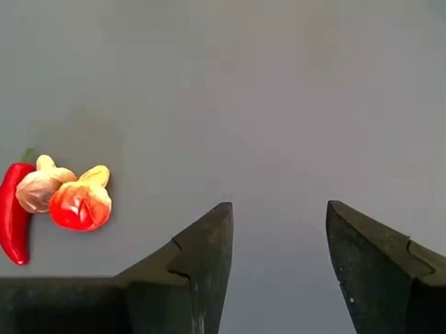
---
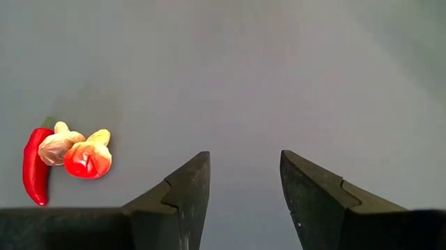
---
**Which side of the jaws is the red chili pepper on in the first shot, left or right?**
Left.

